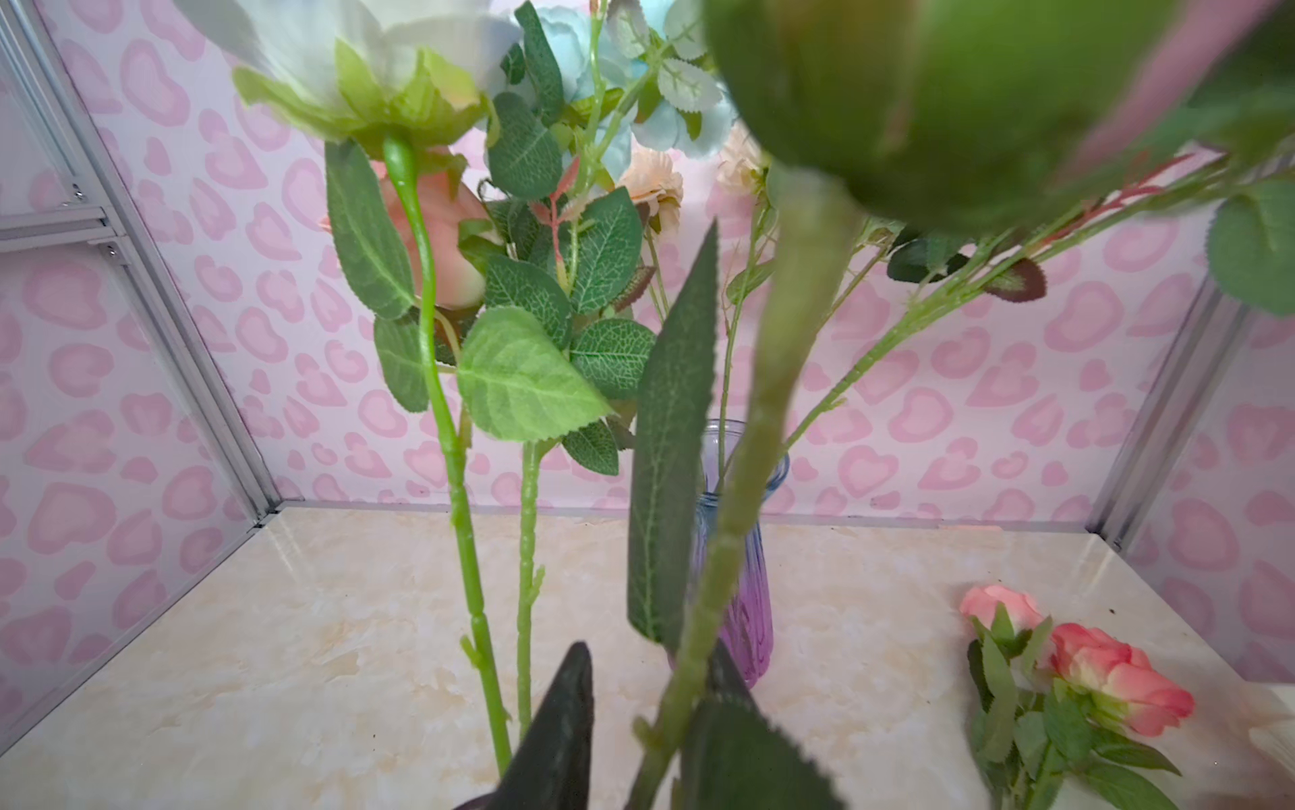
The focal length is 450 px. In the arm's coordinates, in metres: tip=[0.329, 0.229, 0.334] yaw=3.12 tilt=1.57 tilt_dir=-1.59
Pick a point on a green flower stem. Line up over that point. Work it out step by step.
Green flower stem: pixel (398, 150)
Where the gripper would land: below the picture
Error right in the picture ~ -0.053 m
Error up in the picture ~ 0.070 m
Picture right, in the arm's axes = (cos(yaw), sin(yaw)) = (cos(3.12), sin(3.12)) = (-1.000, 0.022)
Picture up, in the arm's axes = (-sin(yaw), cos(yaw)) = (-0.022, -1.000)
Move = error right * picture right + error up * picture up = -0.053 * (-1.000, 0.022) + 0.070 * (-0.022, -1.000) = (0.051, -0.071) m
Goal = tip + move = (0.329, 0.229) + (0.051, -0.071) = (0.380, 0.158) m
Length of the move = sqrt(0.051**2 + (-0.071)**2) = 0.087 m
Lined up before moving (within 0.02 m)? 0.087 >= 0.02, so no
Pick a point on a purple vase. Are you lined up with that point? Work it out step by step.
Purple vase: pixel (749, 622)
Where the gripper would land: below the picture
Error right in the picture ~ 0.072 m
Error up in the picture ~ 0.203 m
Picture right, in the arm's axes = (cos(yaw), sin(yaw)) = (cos(3.12), sin(3.12)) = (-1.000, 0.022)
Picture up, in the arm's axes = (-sin(yaw), cos(yaw)) = (-0.022, -1.000)
Move = error right * picture right + error up * picture up = 0.072 * (-1.000, 0.022) + 0.203 * (-0.022, -1.000) = (-0.076, -0.201) m
Goal = tip + move = (0.329, 0.229) + (-0.076, -0.201) = (0.253, 0.028) m
Length of the move = sqrt((-0.076)**2 + (-0.201)**2) = 0.215 m
Lined up (within 0.02 m)? 0.215 >= 0.02, so no
